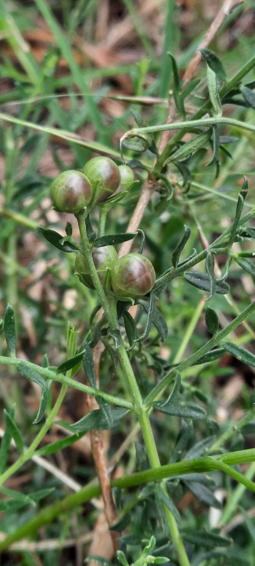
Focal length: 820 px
From the camera, how far is the cluster of seed capsules, in cm? No need to be exact. Don't use digits.

Fifteen centimetres.

Tell me how far into the scene the round green seed capsule at (132, 276) sits, measured from the camera. [cm] No need to be exact. Don't use digits.

Fourteen centimetres.

